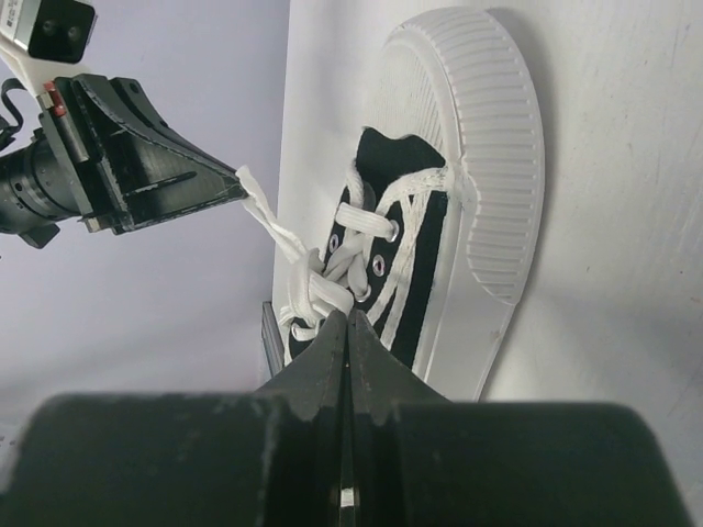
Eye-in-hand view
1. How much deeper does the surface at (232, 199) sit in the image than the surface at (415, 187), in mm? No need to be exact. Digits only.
134
